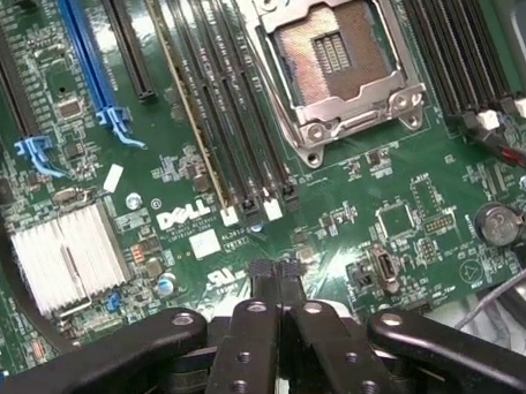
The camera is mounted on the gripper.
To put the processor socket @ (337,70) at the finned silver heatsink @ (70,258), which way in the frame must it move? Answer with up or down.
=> Down.
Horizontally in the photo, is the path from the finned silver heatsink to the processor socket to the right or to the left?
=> Right.
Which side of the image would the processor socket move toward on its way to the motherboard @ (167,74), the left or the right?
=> Left.
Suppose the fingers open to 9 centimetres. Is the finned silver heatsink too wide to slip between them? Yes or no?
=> No.
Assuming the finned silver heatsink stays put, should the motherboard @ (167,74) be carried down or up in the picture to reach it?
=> Down.
